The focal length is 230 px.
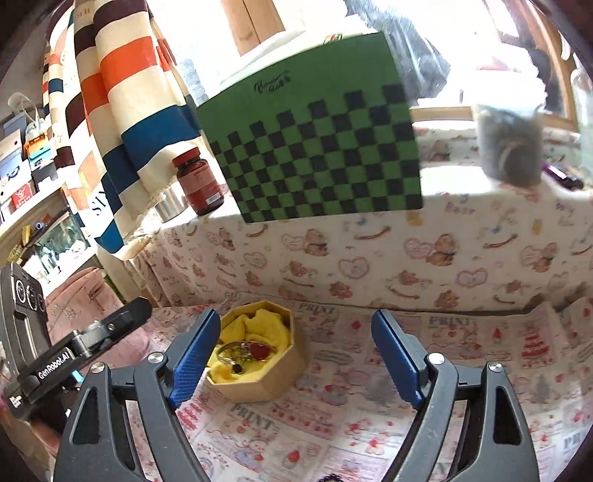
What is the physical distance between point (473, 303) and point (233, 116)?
0.311m

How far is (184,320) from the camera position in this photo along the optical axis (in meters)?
0.388

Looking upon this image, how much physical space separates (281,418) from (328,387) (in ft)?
0.187

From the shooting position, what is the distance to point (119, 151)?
23.6cm

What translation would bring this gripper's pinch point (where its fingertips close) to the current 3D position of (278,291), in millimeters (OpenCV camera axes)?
(-27, 25, 200)

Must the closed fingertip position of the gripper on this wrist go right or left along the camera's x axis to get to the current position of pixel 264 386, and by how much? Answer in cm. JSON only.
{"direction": "left", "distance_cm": 3.1}

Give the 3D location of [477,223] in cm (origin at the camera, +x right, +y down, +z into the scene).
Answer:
(16.0, -2.4, 15.3)

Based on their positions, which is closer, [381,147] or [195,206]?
[381,147]

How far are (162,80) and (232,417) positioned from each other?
44.1cm

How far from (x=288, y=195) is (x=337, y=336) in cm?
16.8

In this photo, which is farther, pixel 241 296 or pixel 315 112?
pixel 241 296

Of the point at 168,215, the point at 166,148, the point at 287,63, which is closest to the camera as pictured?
the point at 287,63

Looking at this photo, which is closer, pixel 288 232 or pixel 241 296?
pixel 288 232

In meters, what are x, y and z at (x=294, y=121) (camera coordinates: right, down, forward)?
(-0.002, -0.094, 0.148)

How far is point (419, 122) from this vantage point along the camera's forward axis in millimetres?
230

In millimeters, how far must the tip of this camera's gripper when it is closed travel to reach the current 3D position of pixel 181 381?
78

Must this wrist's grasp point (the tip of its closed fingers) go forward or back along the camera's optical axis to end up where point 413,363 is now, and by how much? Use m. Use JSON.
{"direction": "back", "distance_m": 0.060}

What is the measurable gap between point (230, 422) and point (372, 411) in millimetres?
142

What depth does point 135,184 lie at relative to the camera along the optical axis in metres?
0.270

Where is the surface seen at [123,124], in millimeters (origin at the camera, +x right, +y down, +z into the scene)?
(-246, -179, 215)

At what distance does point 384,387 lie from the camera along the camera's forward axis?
17.6cm

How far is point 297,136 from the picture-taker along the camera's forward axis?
0.509ft

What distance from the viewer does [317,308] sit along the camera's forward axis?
0.302 m

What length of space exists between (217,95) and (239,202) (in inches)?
4.29

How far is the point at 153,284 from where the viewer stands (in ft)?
1.731

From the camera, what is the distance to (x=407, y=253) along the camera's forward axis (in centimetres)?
20.5

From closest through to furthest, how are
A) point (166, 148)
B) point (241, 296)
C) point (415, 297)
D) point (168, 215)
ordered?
point (415, 297) < point (166, 148) < point (241, 296) < point (168, 215)
